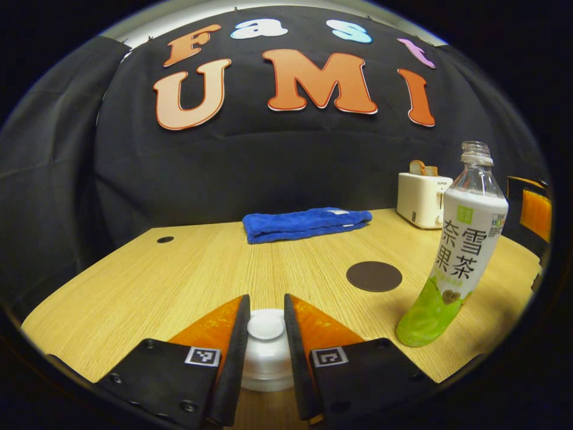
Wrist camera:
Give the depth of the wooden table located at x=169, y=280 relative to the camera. From the viewpoint of this photo, the wooden table located at x=169, y=280 is 11.7 inches away.
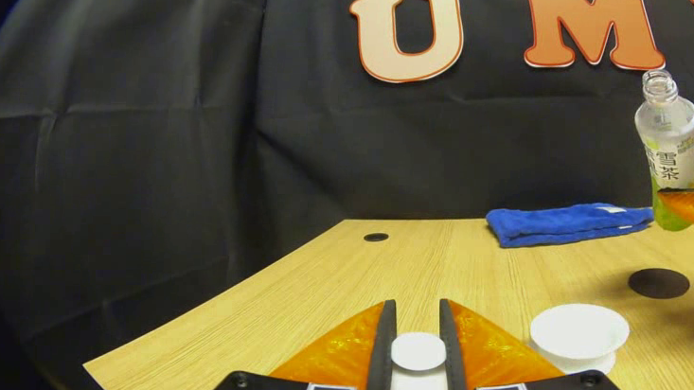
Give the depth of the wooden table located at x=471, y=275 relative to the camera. From the viewpoint of this photo, the wooden table located at x=471, y=275 is 17.1 inches away.
